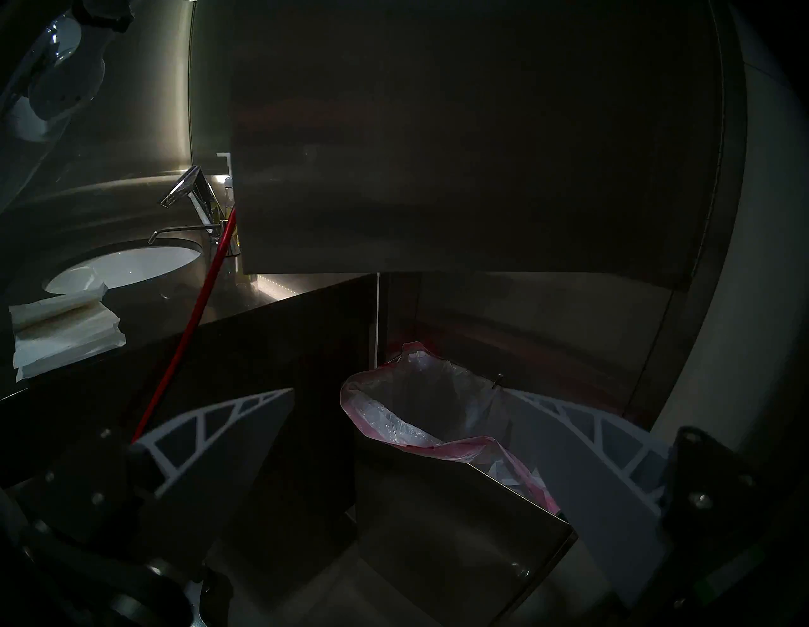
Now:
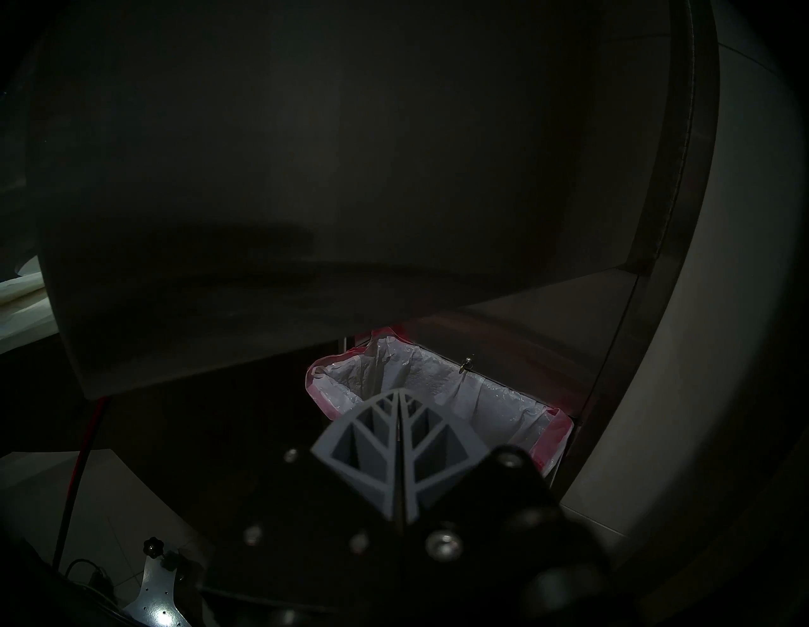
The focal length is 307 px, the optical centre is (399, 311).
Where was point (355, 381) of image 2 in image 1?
[388, 398]
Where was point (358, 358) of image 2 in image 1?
[390, 374]
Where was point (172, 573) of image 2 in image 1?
[199, 586]
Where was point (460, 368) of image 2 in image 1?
[493, 383]
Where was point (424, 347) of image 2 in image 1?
[455, 362]
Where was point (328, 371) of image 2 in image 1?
[361, 387]
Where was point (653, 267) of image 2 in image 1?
[690, 284]
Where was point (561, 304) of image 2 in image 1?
[596, 320]
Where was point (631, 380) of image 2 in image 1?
[668, 396]
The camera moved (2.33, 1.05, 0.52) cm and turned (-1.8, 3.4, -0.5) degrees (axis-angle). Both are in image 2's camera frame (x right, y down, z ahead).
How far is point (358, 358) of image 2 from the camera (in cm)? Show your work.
Match in image 1: (390, 374)
Lens distortion: small
Corrected for the turn = (390, 374) rotated by (1.8, -3.4, 0.5) degrees = (371, 364)
Parallax in x = 371 − 358 = 13 px
Pixels from centre = 371 − 399 = -28 px
Depth = (focal length × move right − pixels from centre × move ahead) ÷ parallax = (307 × 2.33 − (-28) × 0.52) ÷ 13 = (715.31 − (-14.56)) ÷ 13 = 729.87 ÷ 13 = 56.1 cm
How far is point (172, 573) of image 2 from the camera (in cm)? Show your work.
Match in image 1: (199, 586)
Lens distortion: too large to triangulate
Estimated depth ≈ 62.5 cm
